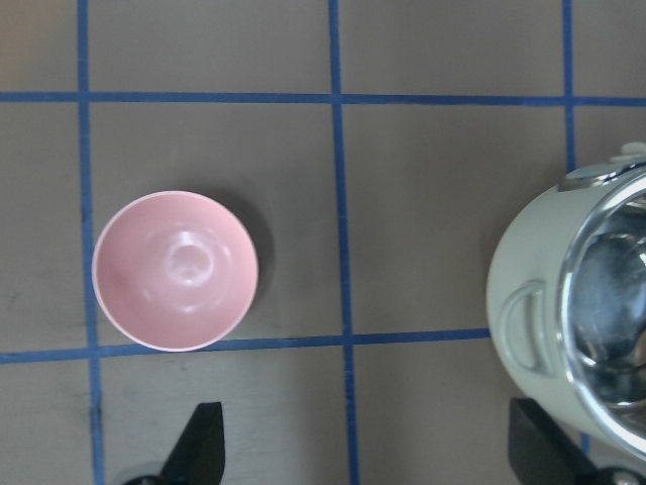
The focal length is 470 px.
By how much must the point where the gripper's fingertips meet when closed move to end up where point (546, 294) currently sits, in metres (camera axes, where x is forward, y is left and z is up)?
(0.182, -0.149, 0.020)

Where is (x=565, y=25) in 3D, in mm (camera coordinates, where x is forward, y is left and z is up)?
(432, -221, 201)

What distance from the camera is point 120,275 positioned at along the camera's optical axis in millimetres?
418

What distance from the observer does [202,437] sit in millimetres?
124

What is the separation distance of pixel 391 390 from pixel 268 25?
0.362 m

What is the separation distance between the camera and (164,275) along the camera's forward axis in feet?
1.433

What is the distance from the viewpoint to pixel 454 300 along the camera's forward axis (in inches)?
17.54

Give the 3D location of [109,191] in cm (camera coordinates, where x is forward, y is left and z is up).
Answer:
(44.2, 20.6, 4.8)

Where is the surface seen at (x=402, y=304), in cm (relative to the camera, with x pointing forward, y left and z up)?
(44.5, -7.1, -6.0)

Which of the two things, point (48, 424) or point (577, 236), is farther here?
point (48, 424)

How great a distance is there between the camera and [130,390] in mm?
452

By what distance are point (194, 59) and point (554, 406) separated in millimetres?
429

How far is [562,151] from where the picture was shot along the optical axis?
17.25 inches

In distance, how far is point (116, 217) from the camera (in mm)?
400

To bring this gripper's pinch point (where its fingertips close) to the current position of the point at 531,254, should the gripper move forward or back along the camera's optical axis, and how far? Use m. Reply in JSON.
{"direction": "forward", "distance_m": 0.217}

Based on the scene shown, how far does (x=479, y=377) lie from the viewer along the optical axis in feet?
1.474

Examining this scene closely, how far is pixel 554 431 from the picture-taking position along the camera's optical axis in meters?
0.122

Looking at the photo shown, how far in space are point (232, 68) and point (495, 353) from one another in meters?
0.366

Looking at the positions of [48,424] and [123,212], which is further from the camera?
[48,424]

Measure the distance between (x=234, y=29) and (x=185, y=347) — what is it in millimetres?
291

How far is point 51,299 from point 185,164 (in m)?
0.183

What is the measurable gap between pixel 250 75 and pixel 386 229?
0.191 metres

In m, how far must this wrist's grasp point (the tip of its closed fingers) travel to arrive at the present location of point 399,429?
0.322

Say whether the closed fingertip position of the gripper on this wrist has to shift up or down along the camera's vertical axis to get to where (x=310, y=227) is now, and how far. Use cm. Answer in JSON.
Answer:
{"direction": "up", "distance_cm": 7.2}

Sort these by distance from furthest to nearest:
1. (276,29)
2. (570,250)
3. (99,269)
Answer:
1. (276,29)
2. (99,269)
3. (570,250)

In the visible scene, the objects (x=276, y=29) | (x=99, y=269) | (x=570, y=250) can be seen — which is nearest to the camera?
(x=570, y=250)

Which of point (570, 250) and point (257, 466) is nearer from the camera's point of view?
point (570, 250)
